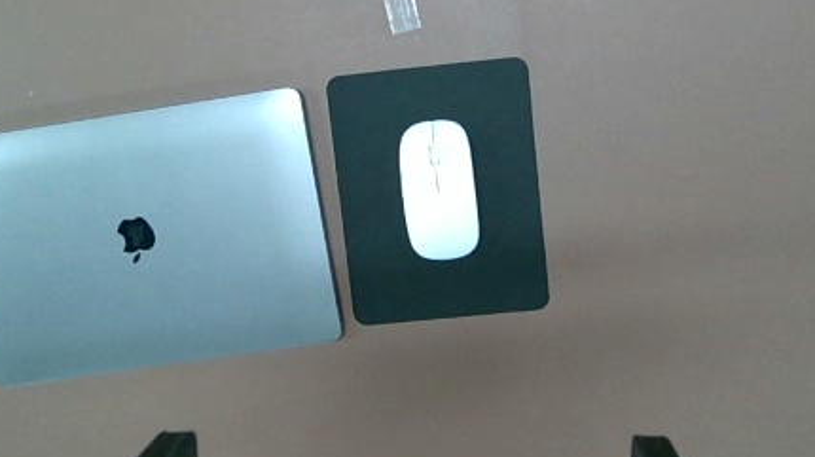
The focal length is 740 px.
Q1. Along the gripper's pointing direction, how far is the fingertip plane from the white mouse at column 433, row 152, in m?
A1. 0.435 m

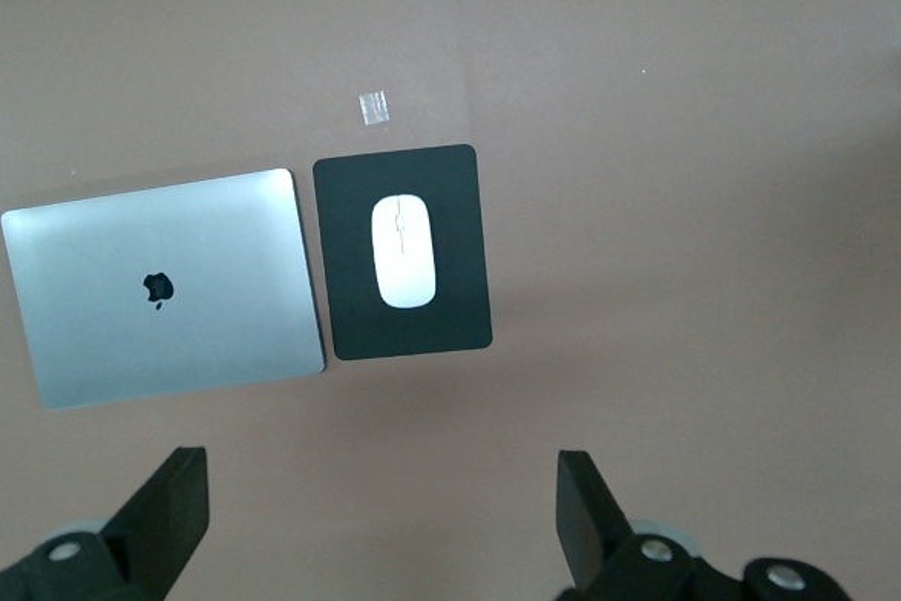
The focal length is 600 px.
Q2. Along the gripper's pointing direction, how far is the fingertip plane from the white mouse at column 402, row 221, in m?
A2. 0.434 m

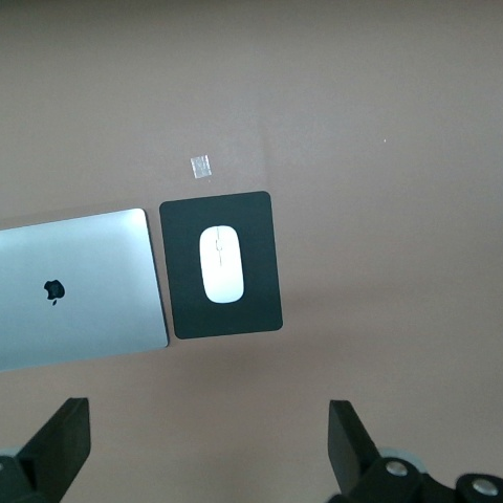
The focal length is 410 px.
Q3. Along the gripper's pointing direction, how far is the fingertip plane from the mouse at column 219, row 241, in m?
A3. 0.436 m

